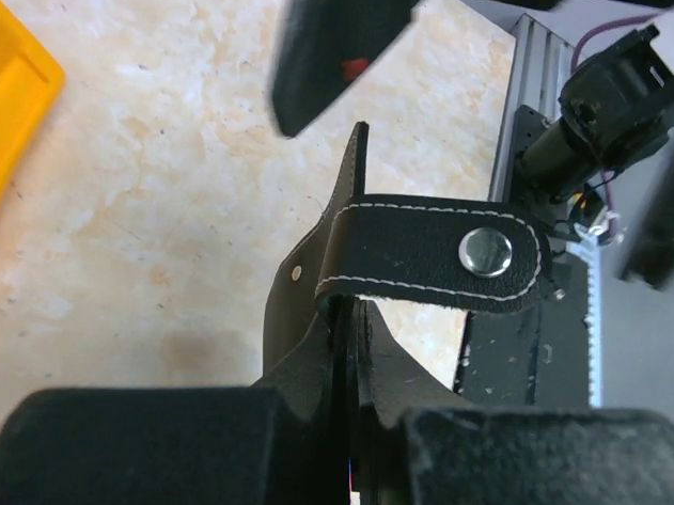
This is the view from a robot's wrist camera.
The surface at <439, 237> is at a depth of 3.5 inches.
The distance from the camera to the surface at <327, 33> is 4.1 inches.
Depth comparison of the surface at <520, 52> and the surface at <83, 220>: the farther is the surface at <520, 52>.
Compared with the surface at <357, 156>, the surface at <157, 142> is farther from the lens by 7.2 inches.
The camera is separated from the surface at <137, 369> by 9.9 inches.
